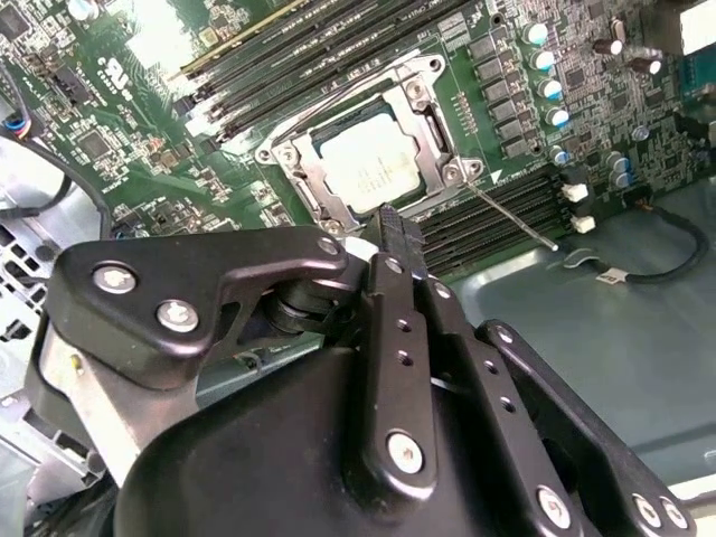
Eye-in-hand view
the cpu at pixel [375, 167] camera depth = 0.223 metres
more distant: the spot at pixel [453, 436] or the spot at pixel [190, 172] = the spot at pixel [190, 172]
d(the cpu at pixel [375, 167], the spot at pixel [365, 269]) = 0.114 metres
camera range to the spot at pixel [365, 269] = 0.121 metres
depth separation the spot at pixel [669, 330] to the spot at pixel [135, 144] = 0.040 metres
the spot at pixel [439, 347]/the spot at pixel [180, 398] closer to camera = the spot at pixel [180, 398]
